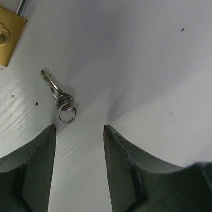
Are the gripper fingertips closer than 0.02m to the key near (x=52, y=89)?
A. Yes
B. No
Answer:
B.
